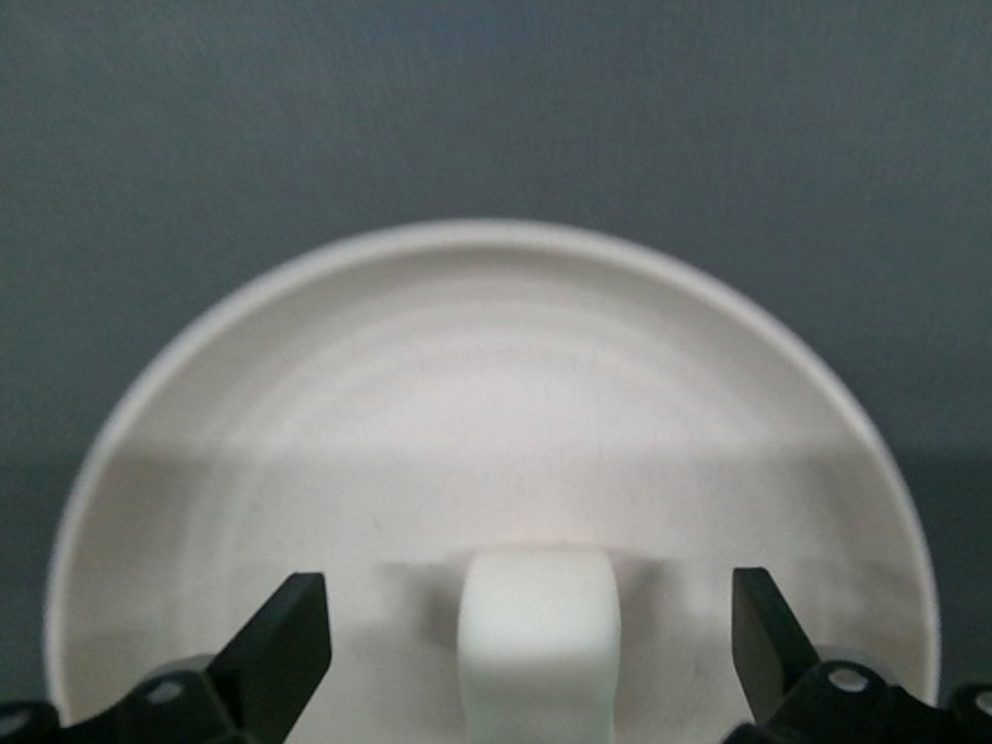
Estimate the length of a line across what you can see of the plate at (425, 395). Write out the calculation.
Actual size ≈ 18.2 cm
Edge pixels: (72, 497), (909, 497)
Size in the image = 909 - 72 = 837 px
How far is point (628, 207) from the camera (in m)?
0.17
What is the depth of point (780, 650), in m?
0.12
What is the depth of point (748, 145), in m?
0.17
